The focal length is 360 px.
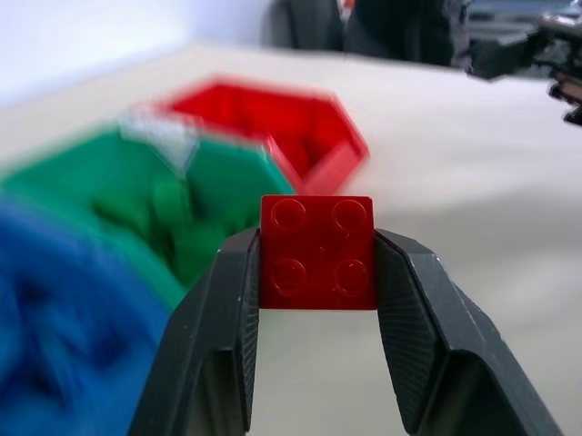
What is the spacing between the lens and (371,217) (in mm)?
101

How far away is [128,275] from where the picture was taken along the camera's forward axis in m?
0.155

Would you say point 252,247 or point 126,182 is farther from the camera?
point 126,182

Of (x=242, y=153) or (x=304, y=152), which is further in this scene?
(x=304, y=152)

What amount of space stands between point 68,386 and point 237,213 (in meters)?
0.144

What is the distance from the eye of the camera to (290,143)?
36.3 cm

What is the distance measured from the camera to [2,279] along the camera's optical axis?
0.704ft

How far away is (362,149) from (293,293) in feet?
0.852

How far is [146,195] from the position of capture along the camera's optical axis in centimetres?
30.2

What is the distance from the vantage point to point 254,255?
0.291 feet

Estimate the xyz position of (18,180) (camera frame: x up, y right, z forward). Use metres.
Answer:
(0.026, -0.182, 0.237)

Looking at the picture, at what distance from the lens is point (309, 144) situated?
354 mm

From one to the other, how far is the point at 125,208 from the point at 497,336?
0.262 m

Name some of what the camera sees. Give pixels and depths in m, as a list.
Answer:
- red studded block [318, 253]: 0.098 m

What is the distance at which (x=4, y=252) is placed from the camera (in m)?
0.202

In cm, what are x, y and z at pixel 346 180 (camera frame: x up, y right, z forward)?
(3.6, 5.0, 32.8)

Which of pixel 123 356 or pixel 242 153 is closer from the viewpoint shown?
pixel 123 356
